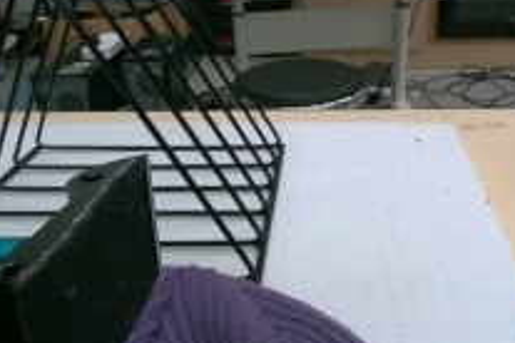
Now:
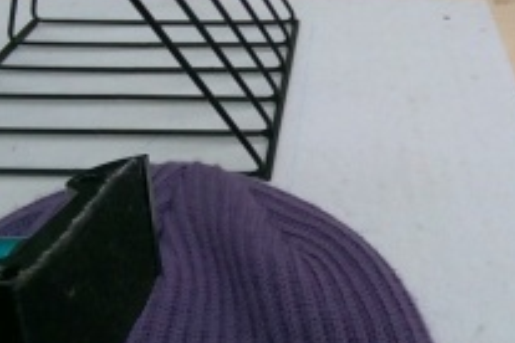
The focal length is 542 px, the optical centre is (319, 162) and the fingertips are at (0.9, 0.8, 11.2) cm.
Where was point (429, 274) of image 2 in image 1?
out of view
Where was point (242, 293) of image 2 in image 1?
out of view
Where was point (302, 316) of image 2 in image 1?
out of view
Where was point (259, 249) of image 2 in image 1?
[253, 340]
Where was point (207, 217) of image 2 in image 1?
[203, 315]
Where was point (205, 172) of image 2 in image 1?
[200, 275]
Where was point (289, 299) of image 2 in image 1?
out of view
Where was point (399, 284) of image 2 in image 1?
out of view
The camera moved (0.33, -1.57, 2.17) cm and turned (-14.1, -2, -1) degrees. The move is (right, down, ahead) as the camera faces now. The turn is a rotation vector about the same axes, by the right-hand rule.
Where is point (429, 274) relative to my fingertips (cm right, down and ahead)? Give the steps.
Match in image 1: out of view, so can't triangulate
Estimated depth ≈ 21.8 cm
Right of the camera = (x - centre x) * depth / focal length = (429 - 319) * 21.8 / 542 = 4.4 cm
Down from the camera = (y - centre y) * depth / focal length = (274 - 162) * 21.8 / 542 = 4.5 cm
From the fingertips = (right, down, depth) - fingertips = (4.4, 4.5, 21.8) - (0.9, 0.8, 11.2) = (3.5, 3.7, 10.6) cm
Would the fingertips close on that exact spot? no
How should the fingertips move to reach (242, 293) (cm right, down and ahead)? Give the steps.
Match in image 1: out of view, so can't triangulate
Estimated depth ≈ 18.4 cm
Right of the camera = (x - centre x) * depth / focal length = (242 - 319) * 18.4 / 542 = -2.6 cm
Down from the camera = (y - centre y) * depth / focal length = (293 - 162) * 18.4 / 542 = 4.4 cm
From the fingertips = (right, down, depth) - fingertips = (-2.6, 4.4, 18.4) - (0.9, 0.8, 11.2) = (-3.5, 3.6, 7.2) cm
Would the fingertips close on that exact spot? no
